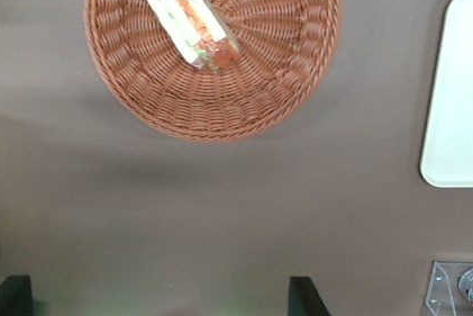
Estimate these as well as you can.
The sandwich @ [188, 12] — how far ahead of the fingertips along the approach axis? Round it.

12 in

